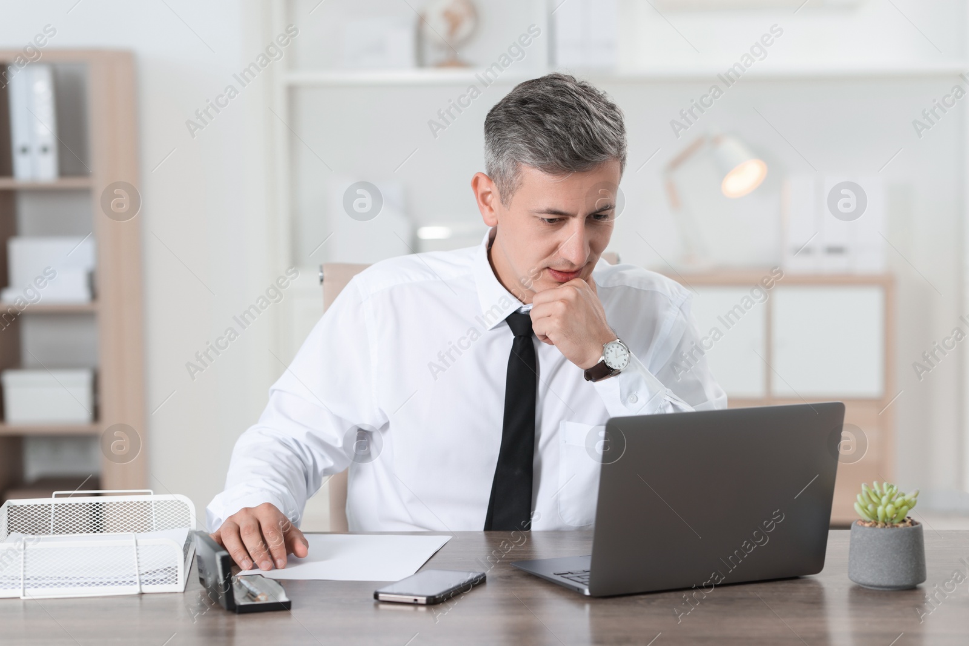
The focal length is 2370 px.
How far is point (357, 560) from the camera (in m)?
3.68
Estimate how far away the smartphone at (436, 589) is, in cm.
324.2
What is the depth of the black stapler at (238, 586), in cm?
317.9
